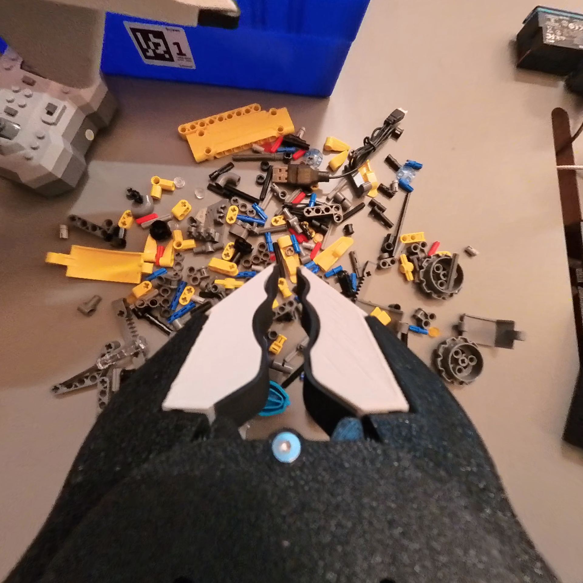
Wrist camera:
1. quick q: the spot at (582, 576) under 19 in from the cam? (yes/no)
Yes.
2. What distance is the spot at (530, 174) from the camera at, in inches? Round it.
That's 9 in.
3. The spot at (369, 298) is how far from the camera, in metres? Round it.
Roughly 0.21 m from the viewpoint.
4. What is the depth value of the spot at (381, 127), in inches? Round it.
Depth: 9 in.
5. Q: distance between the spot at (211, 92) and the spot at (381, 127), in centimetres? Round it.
~15 cm
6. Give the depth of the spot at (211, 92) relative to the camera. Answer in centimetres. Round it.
I'd estimate 22 cm.
